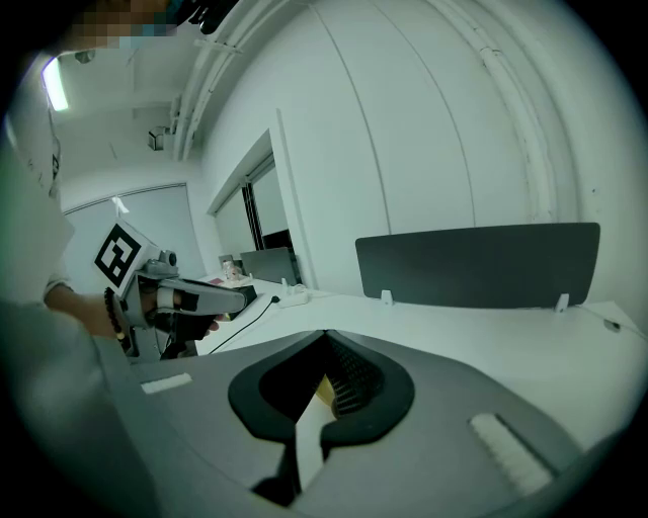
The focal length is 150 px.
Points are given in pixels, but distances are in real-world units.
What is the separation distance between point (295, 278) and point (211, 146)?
7.609 feet

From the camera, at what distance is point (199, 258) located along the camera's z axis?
2141 mm

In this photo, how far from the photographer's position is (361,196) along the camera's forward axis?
1.936 ft

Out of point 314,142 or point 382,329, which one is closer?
point 382,329

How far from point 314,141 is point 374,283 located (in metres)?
0.71

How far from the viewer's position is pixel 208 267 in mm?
2222

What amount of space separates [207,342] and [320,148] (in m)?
0.99

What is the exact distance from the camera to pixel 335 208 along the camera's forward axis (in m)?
0.68

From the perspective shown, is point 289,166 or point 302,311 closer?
point 302,311

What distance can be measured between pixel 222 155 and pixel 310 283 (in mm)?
1761

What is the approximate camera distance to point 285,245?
129.8cm

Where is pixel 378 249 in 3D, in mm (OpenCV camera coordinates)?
(177, -24, 491)

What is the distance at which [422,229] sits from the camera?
19.08 inches

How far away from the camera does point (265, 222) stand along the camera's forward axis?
141.0 cm

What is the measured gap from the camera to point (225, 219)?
2012 millimetres

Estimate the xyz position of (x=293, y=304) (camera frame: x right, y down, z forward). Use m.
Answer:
(-0.148, 0.222, 0.686)

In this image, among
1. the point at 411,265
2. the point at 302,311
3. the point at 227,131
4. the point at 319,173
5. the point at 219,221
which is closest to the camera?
the point at 411,265

